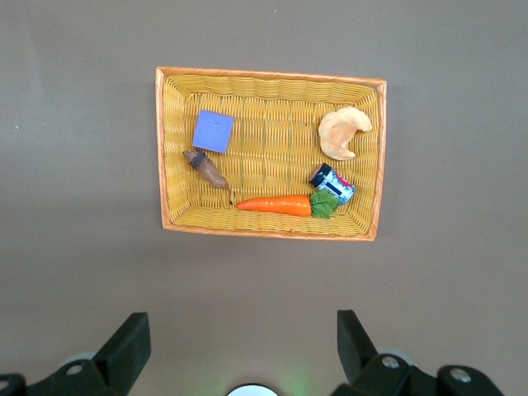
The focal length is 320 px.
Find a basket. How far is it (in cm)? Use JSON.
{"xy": [277, 109], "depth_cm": 60.3}
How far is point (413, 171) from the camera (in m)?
0.62
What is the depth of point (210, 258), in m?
0.65
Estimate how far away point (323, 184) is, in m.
0.59
